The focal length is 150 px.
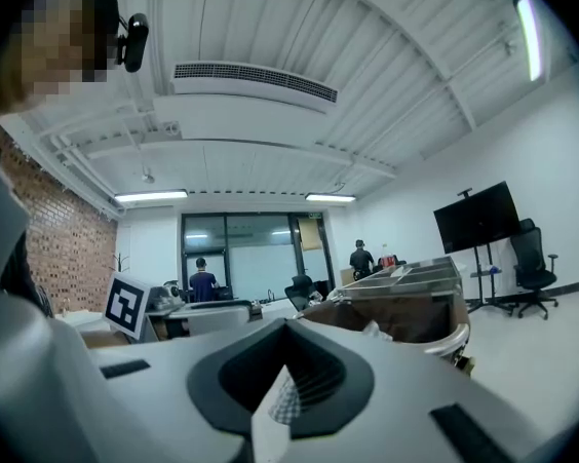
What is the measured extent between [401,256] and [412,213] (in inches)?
37.01

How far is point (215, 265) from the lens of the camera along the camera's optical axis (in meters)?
3.073

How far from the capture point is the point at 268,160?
2401mm

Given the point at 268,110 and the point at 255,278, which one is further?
the point at 255,278

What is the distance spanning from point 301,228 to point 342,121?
8.595 feet

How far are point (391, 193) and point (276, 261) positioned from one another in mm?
3067

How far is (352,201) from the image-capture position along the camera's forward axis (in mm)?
4130

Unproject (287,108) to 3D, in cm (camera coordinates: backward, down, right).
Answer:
(-124.7, -115.6, -1.1)

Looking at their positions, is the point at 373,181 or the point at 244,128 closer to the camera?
the point at 244,128

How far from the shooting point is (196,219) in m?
3.227

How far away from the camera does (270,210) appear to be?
382.0cm

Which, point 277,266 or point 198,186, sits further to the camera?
point 277,266

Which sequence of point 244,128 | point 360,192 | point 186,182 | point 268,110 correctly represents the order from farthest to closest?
point 360,192 → point 186,182 → point 244,128 → point 268,110

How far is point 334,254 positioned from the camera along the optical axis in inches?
151.83

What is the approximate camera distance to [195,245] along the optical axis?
10.019ft

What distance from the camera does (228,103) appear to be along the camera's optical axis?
1076 mm

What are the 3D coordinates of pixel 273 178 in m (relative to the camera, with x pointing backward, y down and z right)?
(-2.914, -1.035, -0.305)

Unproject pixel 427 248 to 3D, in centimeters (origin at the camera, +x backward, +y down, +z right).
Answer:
(-241.6, 30.8, 267.4)

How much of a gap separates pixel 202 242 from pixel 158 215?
3.665ft

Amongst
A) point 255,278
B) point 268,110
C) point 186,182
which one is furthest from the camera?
point 255,278

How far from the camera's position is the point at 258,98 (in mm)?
1118

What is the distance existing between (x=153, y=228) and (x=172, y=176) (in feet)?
3.976

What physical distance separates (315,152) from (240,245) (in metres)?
2.448
